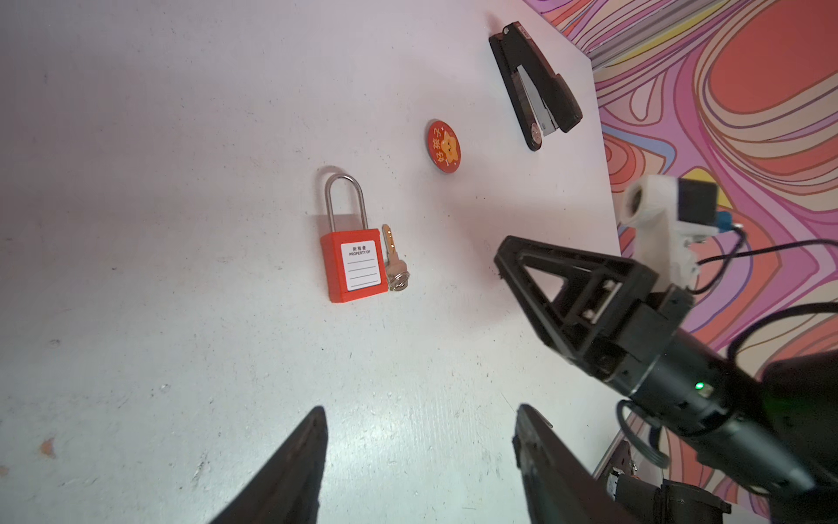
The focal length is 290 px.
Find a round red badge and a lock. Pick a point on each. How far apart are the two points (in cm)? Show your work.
Round red badge: at (443, 144), depth ≈ 29.6 cm
Lock: at (353, 259), depth ≈ 20.4 cm
Offset across the image ≈ 12.8 cm
Depth offset = 29.6 − 20.4 = 9.2 cm
Total distance = √(offset across the image² + depth offset²) = √(12.8² + 9.2²) = 15.8 cm
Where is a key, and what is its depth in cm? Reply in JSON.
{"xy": [397, 268], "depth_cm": 24.8}
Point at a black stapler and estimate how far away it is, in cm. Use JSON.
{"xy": [542, 99], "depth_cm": 39.1}
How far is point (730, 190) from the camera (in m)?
0.560
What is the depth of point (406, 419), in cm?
24.3
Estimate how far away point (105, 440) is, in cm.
13.5
